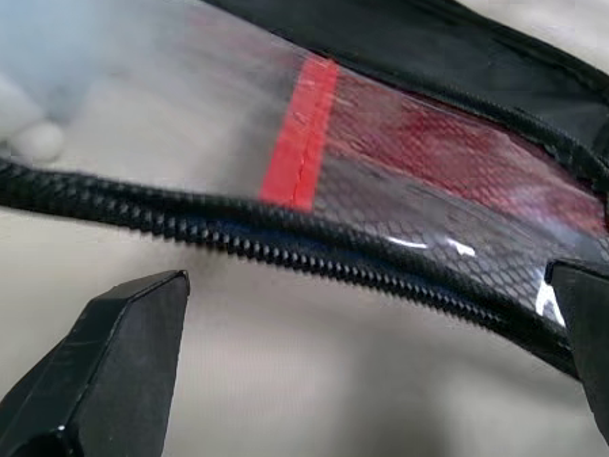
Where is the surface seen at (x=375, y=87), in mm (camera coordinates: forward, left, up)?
(185, -25, 49)

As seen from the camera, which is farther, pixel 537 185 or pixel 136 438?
pixel 537 185

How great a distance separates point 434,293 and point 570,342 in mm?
27

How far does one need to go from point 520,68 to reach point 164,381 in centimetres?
24.3

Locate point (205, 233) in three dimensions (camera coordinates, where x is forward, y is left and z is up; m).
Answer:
(0.085, 0.016, -0.001)

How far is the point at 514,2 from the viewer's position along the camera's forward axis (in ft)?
1.125

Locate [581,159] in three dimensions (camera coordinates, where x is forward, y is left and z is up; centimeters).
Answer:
(17.9, -9.4, 2.4)

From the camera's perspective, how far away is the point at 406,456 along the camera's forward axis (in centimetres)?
11.6

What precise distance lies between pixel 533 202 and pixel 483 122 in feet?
0.157

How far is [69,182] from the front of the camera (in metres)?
0.074

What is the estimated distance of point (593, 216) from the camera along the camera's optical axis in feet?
0.522

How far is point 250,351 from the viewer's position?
0.414ft

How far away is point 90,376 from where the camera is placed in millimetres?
65

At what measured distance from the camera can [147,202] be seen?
0.079 metres

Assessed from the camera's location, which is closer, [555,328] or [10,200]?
[10,200]

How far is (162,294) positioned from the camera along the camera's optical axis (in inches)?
3.52

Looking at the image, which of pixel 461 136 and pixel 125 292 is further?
pixel 461 136

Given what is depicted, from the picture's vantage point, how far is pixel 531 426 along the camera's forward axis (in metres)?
0.126

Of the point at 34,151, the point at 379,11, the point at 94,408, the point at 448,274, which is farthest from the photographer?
the point at 379,11

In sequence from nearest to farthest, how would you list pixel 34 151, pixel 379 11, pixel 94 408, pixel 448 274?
pixel 94 408 < pixel 448 274 < pixel 34 151 < pixel 379 11

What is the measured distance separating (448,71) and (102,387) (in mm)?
224

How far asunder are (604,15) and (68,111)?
355mm

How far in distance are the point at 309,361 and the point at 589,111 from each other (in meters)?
0.195
